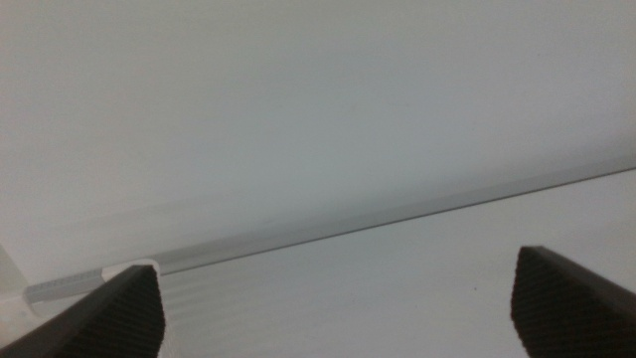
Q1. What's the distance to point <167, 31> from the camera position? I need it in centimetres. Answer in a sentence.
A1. I'd estimate 49.6 centimeters.

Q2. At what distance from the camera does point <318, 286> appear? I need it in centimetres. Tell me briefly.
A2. Around 59.4 centimeters.

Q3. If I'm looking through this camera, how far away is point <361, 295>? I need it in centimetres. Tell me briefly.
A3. About 58.1 centimeters.

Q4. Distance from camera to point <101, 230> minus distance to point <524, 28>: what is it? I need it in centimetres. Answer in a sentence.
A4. Point <101, 230> sits 8.7 centimeters further back.

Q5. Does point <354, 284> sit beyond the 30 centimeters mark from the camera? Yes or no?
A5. yes

